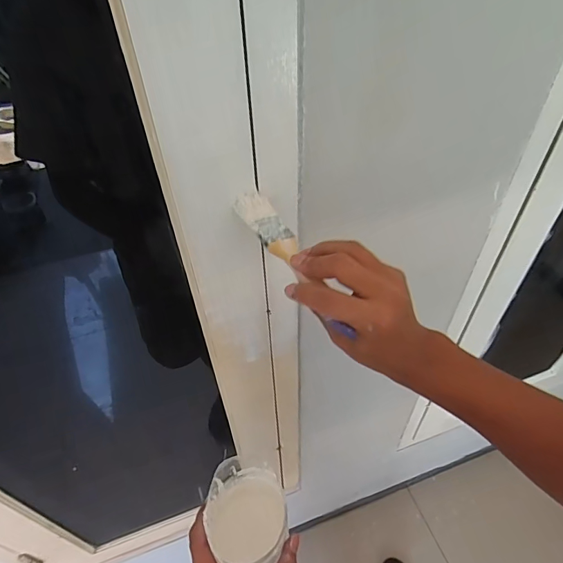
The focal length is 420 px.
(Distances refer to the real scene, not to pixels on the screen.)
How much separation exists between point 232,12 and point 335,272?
0.665ft

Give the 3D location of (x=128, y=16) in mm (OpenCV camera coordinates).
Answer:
(-102, -177, 278)

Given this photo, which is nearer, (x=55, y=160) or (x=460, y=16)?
(x=460, y=16)

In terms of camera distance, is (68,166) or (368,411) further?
(368,411)

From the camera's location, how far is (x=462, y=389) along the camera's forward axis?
0.39 metres

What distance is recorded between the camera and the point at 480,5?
17.90 inches

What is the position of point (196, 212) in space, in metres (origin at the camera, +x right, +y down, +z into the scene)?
(-0.083, -0.067, 0.403)

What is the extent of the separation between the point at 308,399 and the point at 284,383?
2.435ft

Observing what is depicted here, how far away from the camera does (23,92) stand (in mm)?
815

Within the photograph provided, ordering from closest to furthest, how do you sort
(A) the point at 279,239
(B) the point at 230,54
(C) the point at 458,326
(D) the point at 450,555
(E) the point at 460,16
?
(B) the point at 230,54
(A) the point at 279,239
(E) the point at 460,16
(C) the point at 458,326
(D) the point at 450,555

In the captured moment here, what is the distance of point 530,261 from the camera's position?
715mm

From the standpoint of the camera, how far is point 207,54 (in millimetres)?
309

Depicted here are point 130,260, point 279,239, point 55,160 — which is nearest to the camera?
point 279,239

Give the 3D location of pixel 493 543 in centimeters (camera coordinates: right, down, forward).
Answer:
(70.4, 87.0, 138.3)

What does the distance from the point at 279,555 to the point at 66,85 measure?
2.916 feet

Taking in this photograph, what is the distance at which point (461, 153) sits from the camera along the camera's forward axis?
0.54 m

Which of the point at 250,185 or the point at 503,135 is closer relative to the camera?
the point at 250,185

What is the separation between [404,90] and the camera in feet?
1.69

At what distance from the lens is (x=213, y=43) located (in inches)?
11.99

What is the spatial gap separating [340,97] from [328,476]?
1222mm

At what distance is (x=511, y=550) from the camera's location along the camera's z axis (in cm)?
136.4

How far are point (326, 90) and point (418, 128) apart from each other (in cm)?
13.0

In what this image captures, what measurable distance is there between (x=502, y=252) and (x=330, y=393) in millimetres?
882
